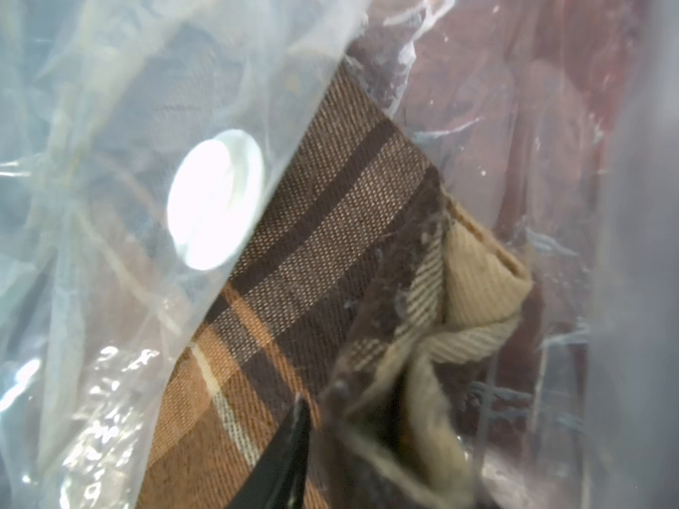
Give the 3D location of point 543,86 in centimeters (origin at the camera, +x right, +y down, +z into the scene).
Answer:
(8.6, -6.6, 11.3)

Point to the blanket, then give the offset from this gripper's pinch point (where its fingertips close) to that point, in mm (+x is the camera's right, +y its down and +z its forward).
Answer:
[311, 264], offset (-18, -46, 15)

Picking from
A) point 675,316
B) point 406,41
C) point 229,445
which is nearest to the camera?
point 675,316

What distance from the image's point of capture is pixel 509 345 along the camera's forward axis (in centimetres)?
11.3

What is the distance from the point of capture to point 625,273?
96mm

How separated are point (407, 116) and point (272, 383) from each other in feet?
0.43

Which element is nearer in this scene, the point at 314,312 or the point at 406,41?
the point at 314,312

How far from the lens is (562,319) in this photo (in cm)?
10.4

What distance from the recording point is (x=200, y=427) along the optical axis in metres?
0.13

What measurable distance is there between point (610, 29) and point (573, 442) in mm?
147

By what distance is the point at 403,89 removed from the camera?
0.475 feet

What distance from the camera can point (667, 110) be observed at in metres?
0.09

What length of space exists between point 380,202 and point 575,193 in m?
0.08

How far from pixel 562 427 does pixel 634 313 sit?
4.6cm

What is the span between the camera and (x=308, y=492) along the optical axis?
105 mm

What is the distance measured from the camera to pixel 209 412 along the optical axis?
0.12 m

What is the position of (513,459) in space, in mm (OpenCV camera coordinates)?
(69, 75, 109)

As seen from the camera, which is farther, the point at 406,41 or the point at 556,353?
the point at 406,41
